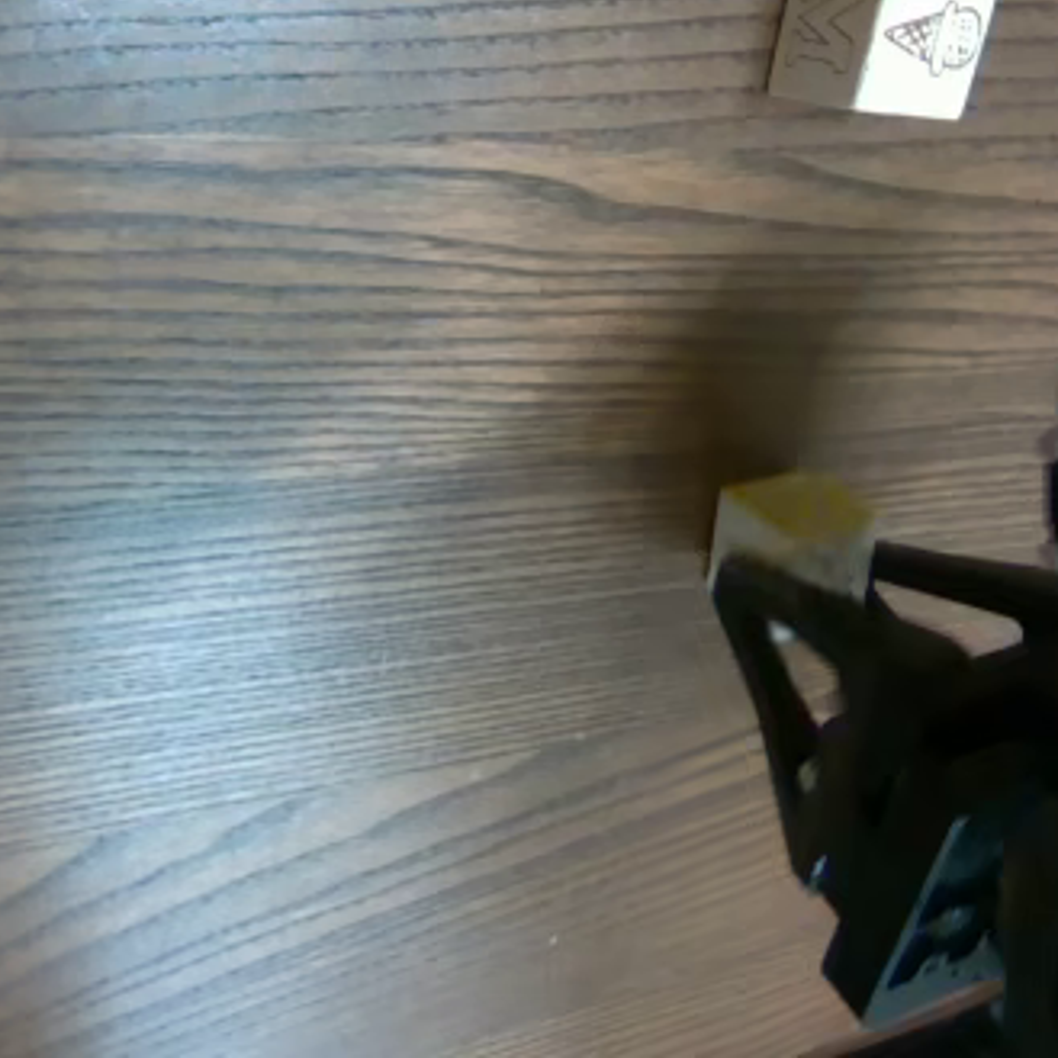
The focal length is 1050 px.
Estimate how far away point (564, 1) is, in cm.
20.7
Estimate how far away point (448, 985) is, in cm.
32.6
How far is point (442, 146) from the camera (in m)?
0.210
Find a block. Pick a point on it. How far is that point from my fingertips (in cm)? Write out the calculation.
Where the fingertips would meet: pixel (430, 851), depth ≈ 9.5 cm
Block: pixel (892, 1), depth ≈ 20.0 cm
Ahead = object depth - fingertip depth = 20.0 - 9.5 = 10.5 cm
Right of the fingertips ≈ 8.8 cm
Down from the fingertips ≈ -12.6 cm
Distance = √(ahead² + right² + down²) = √(10.5² + 8.8² + (-12.6)²) = 18.6 cm
